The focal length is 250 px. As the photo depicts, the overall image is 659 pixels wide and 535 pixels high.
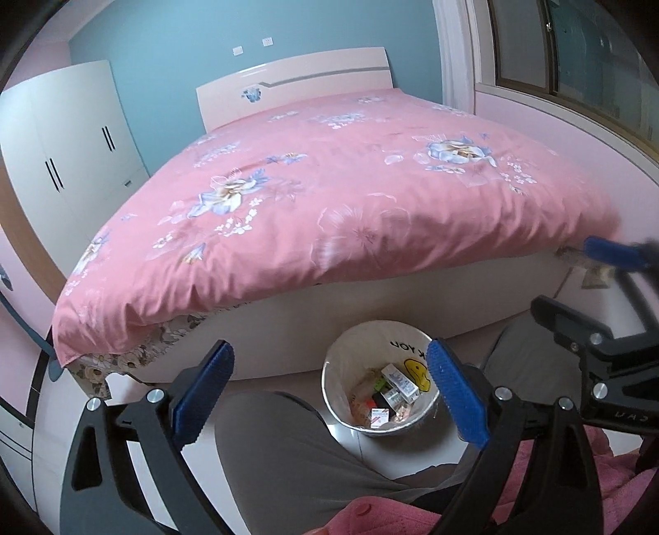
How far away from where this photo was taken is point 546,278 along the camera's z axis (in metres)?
0.590

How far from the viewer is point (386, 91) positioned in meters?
1.740

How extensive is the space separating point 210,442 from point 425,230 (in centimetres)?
84.6

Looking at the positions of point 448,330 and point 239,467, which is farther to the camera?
point 448,330

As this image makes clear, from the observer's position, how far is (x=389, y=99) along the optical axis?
1399mm

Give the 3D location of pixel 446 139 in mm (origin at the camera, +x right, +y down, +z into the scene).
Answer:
(337, -398, 616)

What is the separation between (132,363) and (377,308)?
671 millimetres

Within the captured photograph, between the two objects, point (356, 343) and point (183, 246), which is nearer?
point (183, 246)

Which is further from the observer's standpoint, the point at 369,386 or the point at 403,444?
the point at 369,386

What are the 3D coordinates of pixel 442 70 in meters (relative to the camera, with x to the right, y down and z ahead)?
(1.030, -1.910, 1.631)

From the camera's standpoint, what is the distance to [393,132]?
0.723m

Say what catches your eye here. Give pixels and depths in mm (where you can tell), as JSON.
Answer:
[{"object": "bed", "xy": [350, 198], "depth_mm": 382}, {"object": "bin", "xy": [381, 428]}]

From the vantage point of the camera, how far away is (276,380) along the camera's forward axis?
2.447 feet

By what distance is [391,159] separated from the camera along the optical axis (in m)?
0.543

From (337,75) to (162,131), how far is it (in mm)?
1793

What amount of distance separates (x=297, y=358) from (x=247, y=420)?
41.0 cm

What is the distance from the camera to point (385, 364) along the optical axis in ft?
2.174

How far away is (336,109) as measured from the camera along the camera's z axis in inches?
50.05
